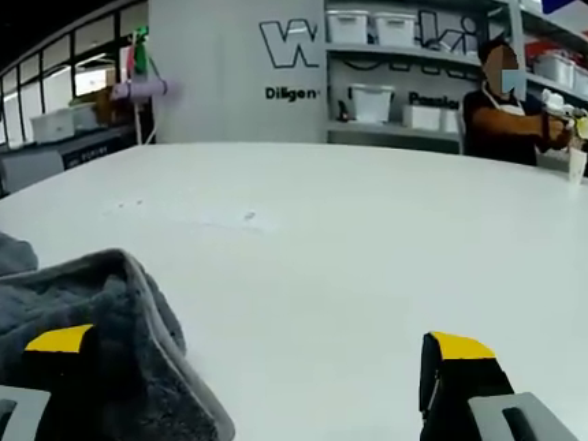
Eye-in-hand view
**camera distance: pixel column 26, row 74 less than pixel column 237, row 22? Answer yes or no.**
no

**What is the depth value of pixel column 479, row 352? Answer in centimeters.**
about 8 cm

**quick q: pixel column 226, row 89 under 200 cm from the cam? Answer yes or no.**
no

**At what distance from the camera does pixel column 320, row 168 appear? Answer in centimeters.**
about 63 cm

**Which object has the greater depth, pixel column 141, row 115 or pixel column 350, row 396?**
pixel column 141, row 115

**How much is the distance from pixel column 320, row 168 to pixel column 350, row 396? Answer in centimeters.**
about 53 cm

